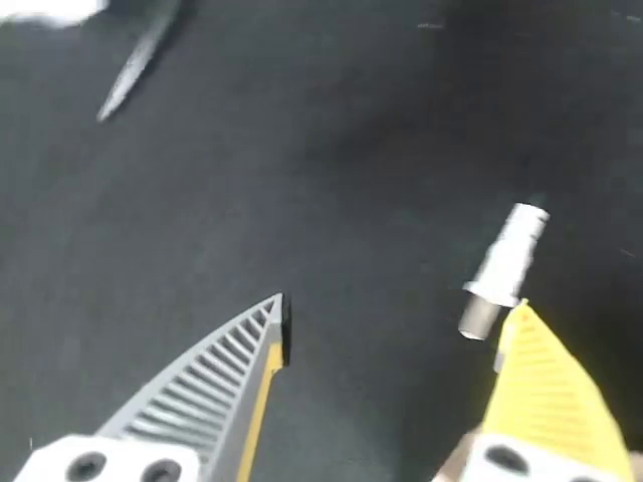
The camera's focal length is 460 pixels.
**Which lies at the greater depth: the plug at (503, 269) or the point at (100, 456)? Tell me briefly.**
the plug at (503, 269)

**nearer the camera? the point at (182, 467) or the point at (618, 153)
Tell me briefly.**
Closer: the point at (182, 467)

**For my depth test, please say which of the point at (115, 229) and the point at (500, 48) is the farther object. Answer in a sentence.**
I'd go with the point at (115, 229).

